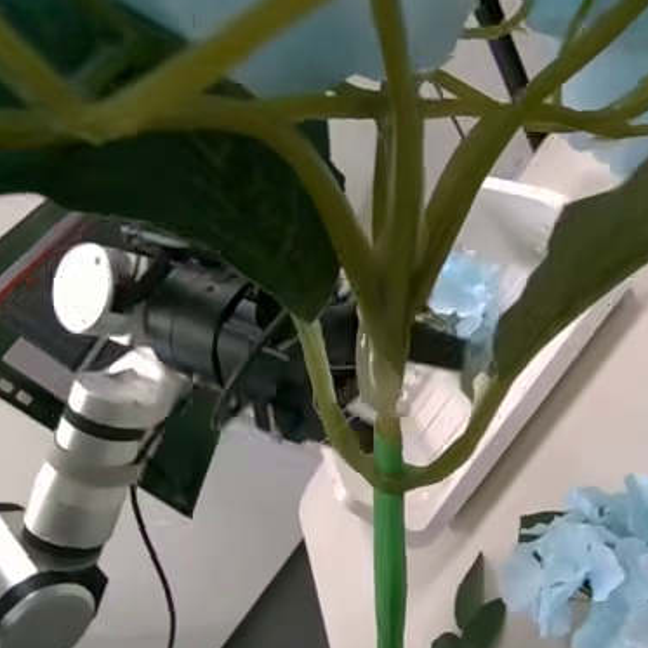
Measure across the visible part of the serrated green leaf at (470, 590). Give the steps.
Real size: about 6.1 cm
Endpoints: (466, 625), (474, 559)
Apparent size = sqrt((474 - 466)^2 + (625 - 559)^2) = 66 px
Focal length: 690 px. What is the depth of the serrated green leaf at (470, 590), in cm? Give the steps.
Distance = focal length * real size / apparent size = 690 * 6.1 / 66 = 63.8 cm
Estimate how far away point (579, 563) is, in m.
0.41
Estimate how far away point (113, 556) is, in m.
2.55
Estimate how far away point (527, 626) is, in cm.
55.0
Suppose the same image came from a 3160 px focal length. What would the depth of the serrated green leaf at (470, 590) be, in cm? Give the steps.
Distance = focal length * real size / apparent size = 3160 * 6.1 / 66 = 292.1 cm
